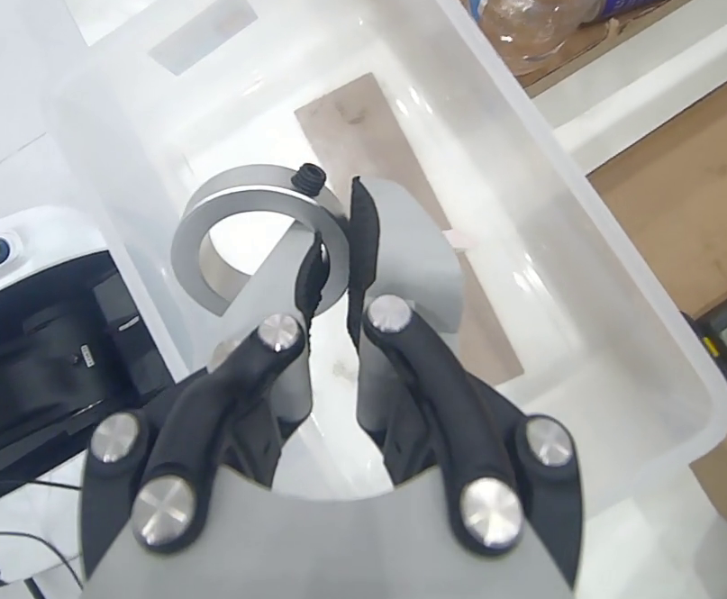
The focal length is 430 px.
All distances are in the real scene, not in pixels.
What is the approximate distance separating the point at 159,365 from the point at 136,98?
675 millimetres

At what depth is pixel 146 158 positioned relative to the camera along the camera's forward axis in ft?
0.908

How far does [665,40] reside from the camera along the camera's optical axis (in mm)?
255

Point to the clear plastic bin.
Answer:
(446, 32)

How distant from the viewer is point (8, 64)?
100.9cm

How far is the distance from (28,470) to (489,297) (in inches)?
32.39

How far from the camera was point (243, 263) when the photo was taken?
0.937 feet

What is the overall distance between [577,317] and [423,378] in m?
0.218

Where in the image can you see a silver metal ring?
(231,222)

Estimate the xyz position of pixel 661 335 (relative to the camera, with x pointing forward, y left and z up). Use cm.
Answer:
(18.7, -12.4, -1.5)

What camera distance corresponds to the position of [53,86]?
0.186 meters

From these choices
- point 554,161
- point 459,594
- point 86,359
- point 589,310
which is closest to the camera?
point 459,594

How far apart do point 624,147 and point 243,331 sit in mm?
276

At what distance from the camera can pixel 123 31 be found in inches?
7.17

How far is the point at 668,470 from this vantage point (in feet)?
0.601

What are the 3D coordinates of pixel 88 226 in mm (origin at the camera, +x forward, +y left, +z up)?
(731, 495, 126)

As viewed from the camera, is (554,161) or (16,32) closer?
(554,161)

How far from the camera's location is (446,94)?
0.236 metres

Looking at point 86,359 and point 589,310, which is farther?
point 86,359
